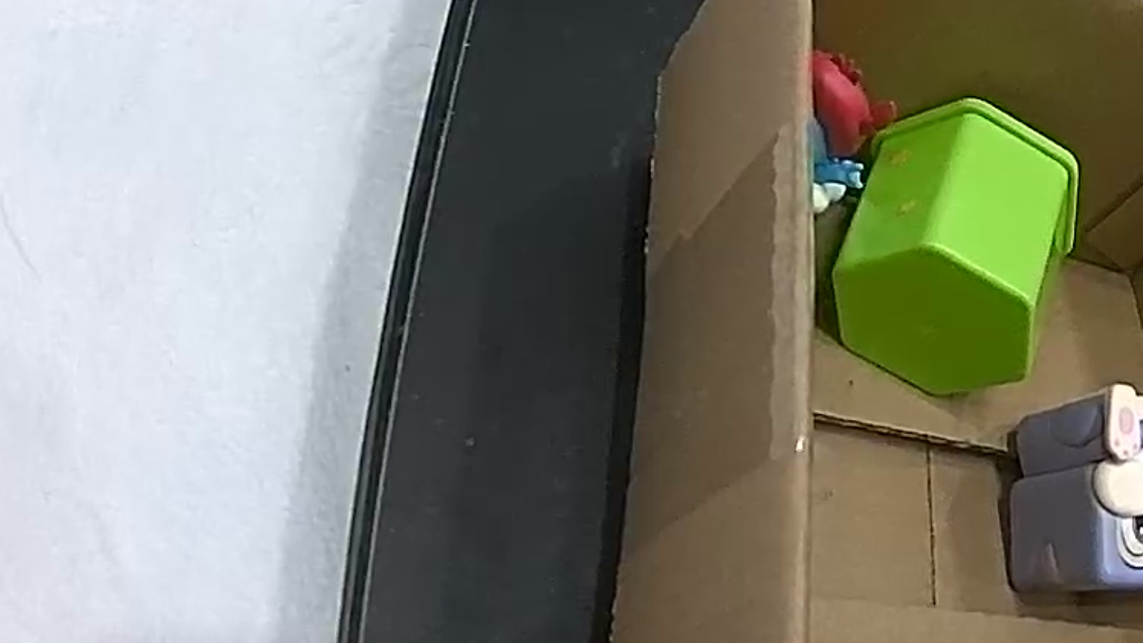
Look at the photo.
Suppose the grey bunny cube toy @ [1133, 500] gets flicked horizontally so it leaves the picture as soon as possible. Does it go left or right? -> right
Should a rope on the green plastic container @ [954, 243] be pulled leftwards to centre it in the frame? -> yes
